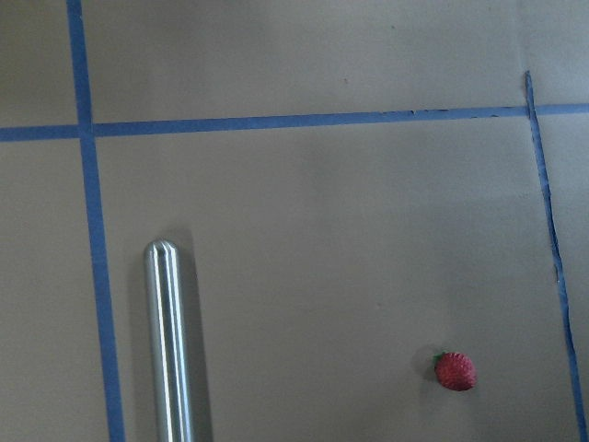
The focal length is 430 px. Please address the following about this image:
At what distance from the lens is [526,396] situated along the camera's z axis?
0.39 m

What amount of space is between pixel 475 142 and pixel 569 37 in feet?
0.57

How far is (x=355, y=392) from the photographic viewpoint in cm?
34.3

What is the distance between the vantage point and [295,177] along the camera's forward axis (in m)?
0.34

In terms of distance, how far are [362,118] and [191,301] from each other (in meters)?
0.20

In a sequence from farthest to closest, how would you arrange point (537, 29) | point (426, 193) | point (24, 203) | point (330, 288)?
point (537, 29) → point (426, 193) → point (330, 288) → point (24, 203)

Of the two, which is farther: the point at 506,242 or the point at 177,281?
the point at 506,242

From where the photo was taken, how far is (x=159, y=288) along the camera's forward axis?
0.984 ft

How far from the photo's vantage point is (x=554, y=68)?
17.09 inches

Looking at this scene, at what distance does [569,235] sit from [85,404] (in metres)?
0.45

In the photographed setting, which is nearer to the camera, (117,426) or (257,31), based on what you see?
(117,426)

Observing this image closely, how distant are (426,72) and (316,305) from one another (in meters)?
0.23

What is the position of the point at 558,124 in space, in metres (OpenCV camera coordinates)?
(0.265, -0.099, 0.429)

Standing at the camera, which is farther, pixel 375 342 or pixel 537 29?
pixel 537 29

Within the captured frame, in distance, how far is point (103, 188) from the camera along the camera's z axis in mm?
303

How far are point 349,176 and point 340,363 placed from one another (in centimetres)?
15.2

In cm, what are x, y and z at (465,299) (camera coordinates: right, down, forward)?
(15.1, 6.8, 38.0)

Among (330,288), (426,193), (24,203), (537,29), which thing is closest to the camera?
(24,203)

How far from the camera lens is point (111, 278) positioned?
299mm

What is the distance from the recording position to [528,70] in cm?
42.4

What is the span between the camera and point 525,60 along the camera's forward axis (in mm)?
424

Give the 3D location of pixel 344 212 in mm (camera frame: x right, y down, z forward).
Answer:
(41, -9, 354)

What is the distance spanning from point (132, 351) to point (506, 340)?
0.32 metres
